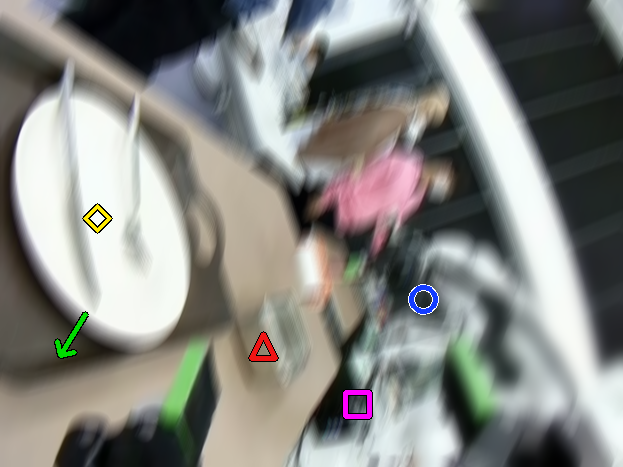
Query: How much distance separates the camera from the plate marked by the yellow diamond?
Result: 35.9 centimeters
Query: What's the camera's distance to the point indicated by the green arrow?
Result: 26.7 centimeters
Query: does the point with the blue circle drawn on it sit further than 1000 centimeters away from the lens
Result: no
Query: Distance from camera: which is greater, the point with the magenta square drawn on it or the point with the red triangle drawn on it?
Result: the point with the magenta square drawn on it
